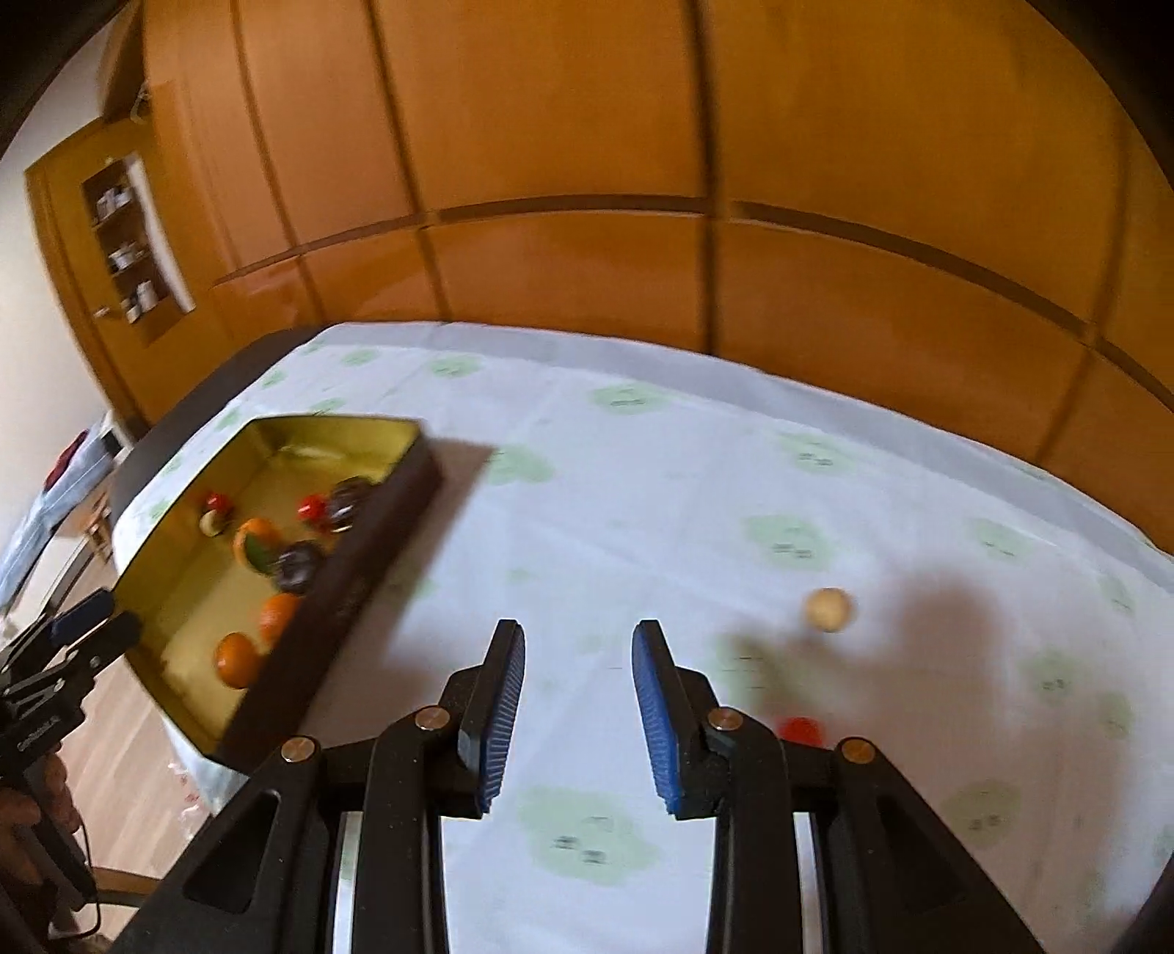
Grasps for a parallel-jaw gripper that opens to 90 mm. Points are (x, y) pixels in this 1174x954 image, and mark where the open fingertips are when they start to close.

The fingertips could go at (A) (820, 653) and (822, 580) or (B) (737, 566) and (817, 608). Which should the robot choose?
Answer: A

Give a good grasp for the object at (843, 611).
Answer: [[793, 592], [854, 638]]

